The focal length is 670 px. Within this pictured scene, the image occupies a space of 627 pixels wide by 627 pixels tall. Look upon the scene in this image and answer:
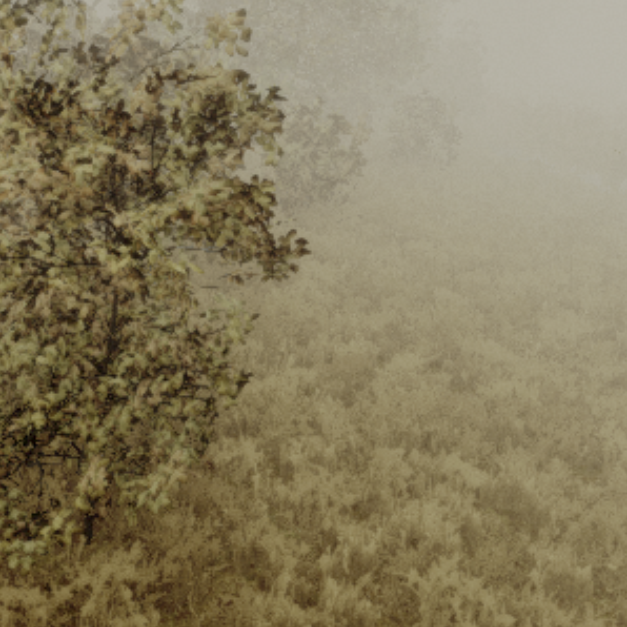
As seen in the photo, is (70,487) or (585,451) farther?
(585,451)

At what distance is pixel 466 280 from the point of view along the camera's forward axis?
11025 millimetres

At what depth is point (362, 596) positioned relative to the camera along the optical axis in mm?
5231

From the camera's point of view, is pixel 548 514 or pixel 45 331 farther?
pixel 548 514

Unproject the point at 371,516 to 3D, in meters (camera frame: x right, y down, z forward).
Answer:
(0.42, 1.60, 5.79)

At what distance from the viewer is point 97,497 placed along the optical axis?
13.3 feet

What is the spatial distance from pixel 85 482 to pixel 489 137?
29.3m

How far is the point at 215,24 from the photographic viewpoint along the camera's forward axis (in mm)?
3259

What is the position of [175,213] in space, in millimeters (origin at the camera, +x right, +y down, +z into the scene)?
(-646, -471, 3033)

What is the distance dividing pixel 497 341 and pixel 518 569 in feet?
14.1

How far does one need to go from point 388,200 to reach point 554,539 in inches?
384

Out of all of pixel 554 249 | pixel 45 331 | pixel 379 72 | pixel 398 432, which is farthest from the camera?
pixel 379 72

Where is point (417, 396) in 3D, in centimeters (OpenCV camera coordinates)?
(106, 84, 757)

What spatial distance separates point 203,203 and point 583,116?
28.6m

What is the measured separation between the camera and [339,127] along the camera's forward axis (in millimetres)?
12902

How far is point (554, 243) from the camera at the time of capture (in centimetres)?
1476

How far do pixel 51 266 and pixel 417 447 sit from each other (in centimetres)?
460

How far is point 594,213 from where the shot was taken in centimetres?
1802

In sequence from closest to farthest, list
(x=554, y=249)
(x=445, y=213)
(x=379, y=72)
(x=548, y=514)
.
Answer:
(x=548, y=514) < (x=554, y=249) < (x=445, y=213) < (x=379, y=72)

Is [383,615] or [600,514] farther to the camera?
[600,514]

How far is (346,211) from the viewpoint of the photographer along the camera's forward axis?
1430cm

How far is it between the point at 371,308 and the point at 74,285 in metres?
7.16

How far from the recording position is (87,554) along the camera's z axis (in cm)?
524
